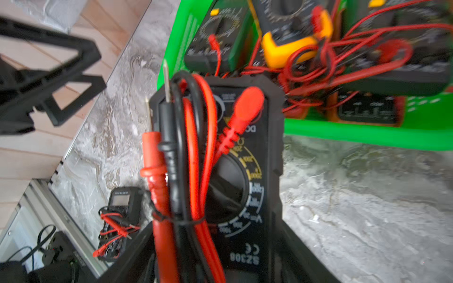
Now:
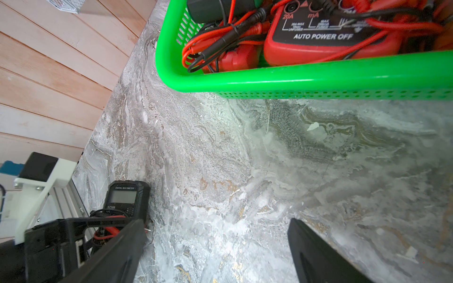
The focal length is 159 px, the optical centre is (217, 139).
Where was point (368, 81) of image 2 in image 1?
[288, 131]
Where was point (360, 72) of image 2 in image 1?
[285, 127]
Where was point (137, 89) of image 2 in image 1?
[125, 102]
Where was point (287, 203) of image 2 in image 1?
hidden
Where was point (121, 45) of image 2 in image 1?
[103, 57]
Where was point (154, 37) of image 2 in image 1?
[140, 55]
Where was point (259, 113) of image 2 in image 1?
hidden
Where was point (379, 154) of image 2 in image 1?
[304, 163]
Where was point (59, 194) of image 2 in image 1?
[35, 204]
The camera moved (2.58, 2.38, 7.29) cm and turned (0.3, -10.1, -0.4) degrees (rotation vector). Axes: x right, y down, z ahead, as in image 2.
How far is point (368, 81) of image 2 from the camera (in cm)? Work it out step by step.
Same point in image 1: (288, 131)
Lens distortion: small
With the camera's turn undone = (288, 131) rotated by (-0.3, 10.1, 0.4) degrees = (325, 132)
Shift in y = 132 - 81 = 51 px
Pixels from centre = 132 - 139 = -7 px
Depth = (focal length * move down - pixels from centre * move ahead) / shift = (159 * 2.38 - (-7) * 7.29) / 51 = (378.42 - (-51.03)) / 51 = 429.45 / 51 = 8.4 cm
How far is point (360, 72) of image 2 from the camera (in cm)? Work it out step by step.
Same point in image 1: (285, 127)
Lens distortion: small
With the camera's turn undone = (285, 127) rotated by (-0.3, 10.1, 0.4) degrees = (321, 127)
Shift in y = 127 - 72 = 55 px
Pixels from centre = 127 - 139 = -12 px
Depth = (focal length * move down - pixels from centre * move ahead) / shift = (159 * 2.38 - (-12) * 7.29) / 55 = (378.42 - (-87.48)) / 55 = 465.9 / 55 = 8.5 cm
